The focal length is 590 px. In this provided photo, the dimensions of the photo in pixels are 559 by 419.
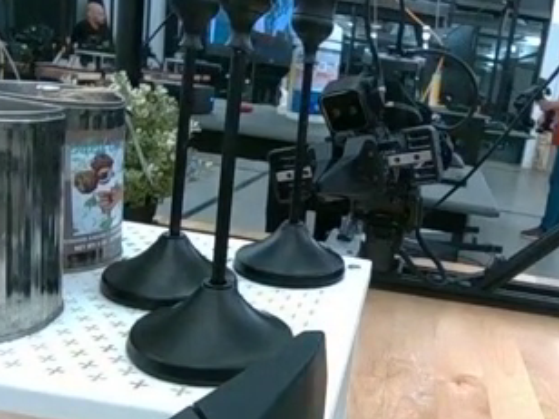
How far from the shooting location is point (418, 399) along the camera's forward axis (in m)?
0.495

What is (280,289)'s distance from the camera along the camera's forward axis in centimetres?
34.2

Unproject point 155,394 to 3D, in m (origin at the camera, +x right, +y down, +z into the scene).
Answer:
(-0.044, 0.068, 0.224)

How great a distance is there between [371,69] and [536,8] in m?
3.507

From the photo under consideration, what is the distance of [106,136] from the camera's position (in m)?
0.339

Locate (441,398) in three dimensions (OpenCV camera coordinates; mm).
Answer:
(144, 169, 501)

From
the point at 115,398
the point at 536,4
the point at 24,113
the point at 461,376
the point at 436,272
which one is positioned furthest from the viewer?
the point at 536,4

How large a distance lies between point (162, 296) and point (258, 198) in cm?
90.8

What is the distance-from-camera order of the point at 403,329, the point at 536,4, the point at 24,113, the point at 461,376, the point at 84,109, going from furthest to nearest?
the point at 536,4 > the point at 403,329 > the point at 461,376 > the point at 84,109 > the point at 24,113

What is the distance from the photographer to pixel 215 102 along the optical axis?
1.333 meters

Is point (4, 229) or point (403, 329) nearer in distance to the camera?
point (4, 229)

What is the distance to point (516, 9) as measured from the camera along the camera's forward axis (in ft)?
11.824

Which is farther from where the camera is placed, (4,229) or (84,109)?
(84,109)

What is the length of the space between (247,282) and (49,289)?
0.358 ft

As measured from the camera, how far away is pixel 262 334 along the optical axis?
25.1cm

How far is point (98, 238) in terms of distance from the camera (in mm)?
350

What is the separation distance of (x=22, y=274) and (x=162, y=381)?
74 mm

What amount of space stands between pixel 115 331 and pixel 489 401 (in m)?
0.361

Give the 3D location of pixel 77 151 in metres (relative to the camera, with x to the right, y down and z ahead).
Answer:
(-0.101, -0.029, 0.328)

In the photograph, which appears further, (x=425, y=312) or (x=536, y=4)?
(x=536, y=4)

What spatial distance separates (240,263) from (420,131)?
29.3 centimetres

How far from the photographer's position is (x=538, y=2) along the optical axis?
3569 millimetres

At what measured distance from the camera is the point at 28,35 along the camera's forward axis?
432.6cm
